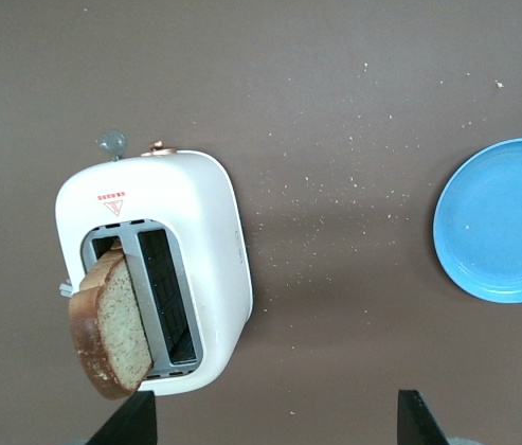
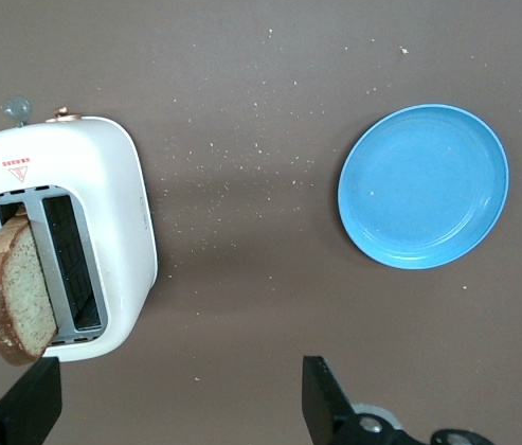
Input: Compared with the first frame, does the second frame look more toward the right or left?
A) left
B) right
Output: B
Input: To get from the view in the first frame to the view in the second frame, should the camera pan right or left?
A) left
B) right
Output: B
